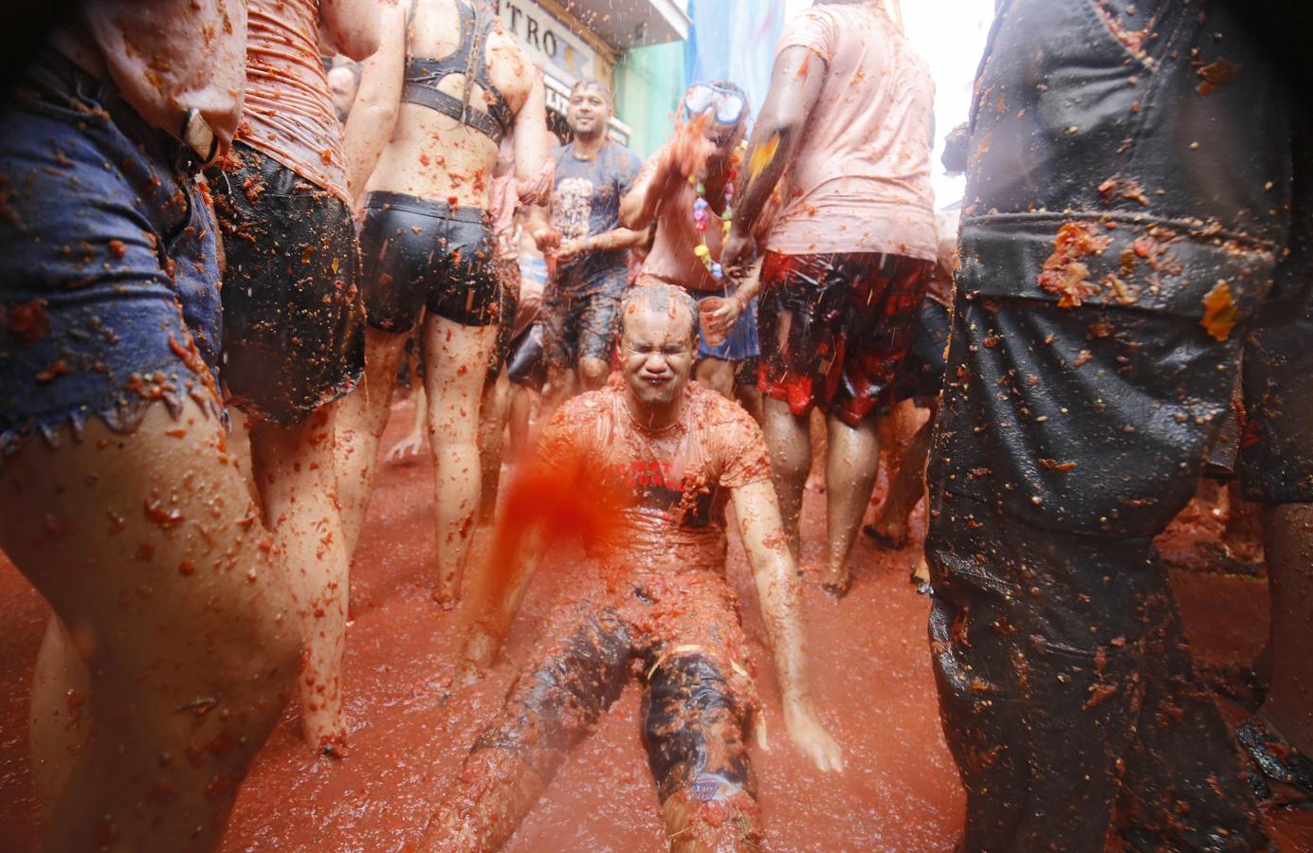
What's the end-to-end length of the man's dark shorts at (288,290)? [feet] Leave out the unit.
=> 1.2
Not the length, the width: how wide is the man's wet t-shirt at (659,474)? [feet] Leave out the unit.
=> 1.5
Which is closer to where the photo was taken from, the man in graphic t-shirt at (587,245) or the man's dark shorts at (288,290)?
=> man's dark shorts
